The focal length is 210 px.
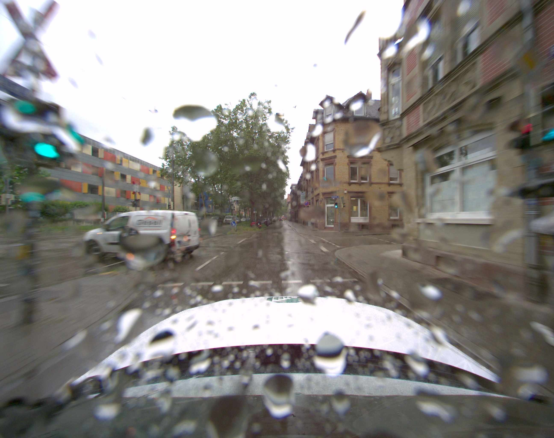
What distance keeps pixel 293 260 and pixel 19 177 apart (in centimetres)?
2840

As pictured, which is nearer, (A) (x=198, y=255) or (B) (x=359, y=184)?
(A) (x=198, y=255)

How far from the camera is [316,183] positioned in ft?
82.8

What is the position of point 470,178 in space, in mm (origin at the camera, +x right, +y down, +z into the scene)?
(4439, -900, 4854)

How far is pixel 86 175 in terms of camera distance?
96.0 feet

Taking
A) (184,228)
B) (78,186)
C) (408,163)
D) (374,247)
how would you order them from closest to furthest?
(408,163), (184,228), (374,247), (78,186)

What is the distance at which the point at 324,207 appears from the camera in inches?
864

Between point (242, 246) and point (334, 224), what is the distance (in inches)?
389

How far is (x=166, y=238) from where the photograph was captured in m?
7.00

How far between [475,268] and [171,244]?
26.9ft

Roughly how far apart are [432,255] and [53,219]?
106 feet

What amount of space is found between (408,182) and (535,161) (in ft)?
10.5

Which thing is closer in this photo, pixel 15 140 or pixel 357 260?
pixel 15 140

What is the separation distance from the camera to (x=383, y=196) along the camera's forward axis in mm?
21198

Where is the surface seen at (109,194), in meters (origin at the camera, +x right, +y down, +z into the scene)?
(-27.47, -3.66, 33.31)

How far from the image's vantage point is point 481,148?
4.24 meters

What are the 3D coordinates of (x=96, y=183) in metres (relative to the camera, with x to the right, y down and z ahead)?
(-27.43, -5.03, 30.76)

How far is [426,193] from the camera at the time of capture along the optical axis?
617 cm

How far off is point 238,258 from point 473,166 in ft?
73.3

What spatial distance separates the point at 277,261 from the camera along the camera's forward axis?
23.1ft

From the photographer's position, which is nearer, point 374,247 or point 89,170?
point 374,247

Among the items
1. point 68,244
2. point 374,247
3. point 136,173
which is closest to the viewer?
point 374,247

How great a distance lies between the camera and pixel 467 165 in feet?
15.9
